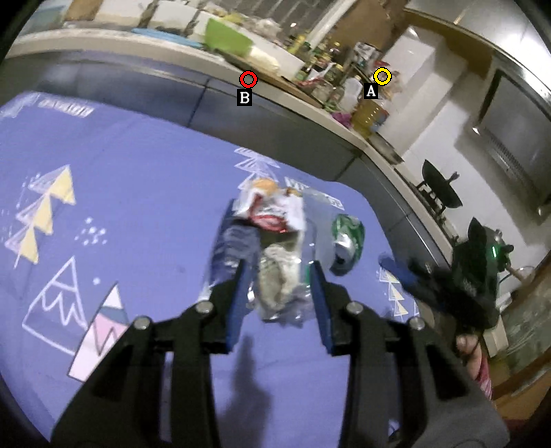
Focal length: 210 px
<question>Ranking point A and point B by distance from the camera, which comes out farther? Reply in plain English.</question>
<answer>Comparing how far point A and point B are from the camera, the farther is point A.</answer>
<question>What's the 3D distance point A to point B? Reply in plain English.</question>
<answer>A string stretched from point A to point B would measure 103.9 centimetres.</answer>
